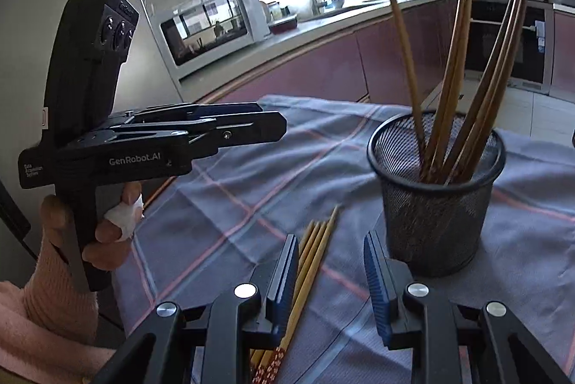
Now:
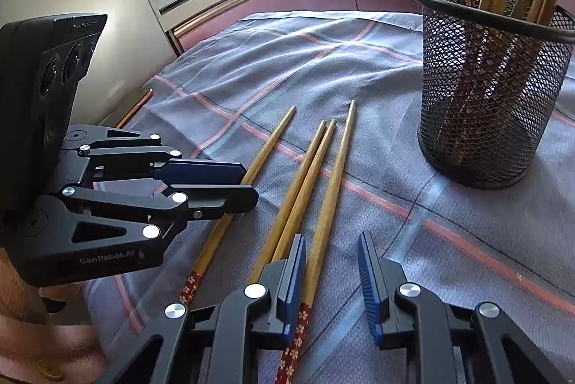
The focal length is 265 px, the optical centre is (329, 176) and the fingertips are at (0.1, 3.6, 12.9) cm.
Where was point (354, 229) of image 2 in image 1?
[328, 302]
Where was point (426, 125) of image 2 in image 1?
[389, 231]
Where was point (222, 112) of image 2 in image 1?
[242, 205]
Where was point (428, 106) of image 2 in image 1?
[390, 219]
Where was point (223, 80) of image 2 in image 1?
[241, 172]
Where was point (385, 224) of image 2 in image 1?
[353, 302]
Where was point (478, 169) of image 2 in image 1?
[424, 265]
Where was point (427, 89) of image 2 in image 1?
[385, 210]
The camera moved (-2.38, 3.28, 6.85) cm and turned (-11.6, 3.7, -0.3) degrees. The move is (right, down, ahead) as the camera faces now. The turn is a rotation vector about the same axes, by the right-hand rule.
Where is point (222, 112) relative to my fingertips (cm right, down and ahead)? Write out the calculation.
Match in image 1: (242, 205)
Lens distortion: too large to triangulate
Depth: about 23.0 cm
Right of the camera: about -10.1 cm
Down from the camera: about -6.1 cm
Offset = (right, down, depth) - fingertips = (-10.1, -6.1, 23.0) - (0.1, 3.6, 12.9) = (-10.2, -9.7, 10.1) cm
Between the fingers? no
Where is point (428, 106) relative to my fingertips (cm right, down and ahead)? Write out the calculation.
Match in image 1: (390, 219)
Lens distortion: too large to triangulate
Depth: about 13.7 cm
Right of the camera: about 5.5 cm
Down from the camera: about -3.9 cm
Offset = (right, down, depth) - fingertips = (5.5, -3.9, 13.7) - (0.1, 3.6, 12.9) = (5.4, -7.5, 0.8) cm
Between the fingers? no
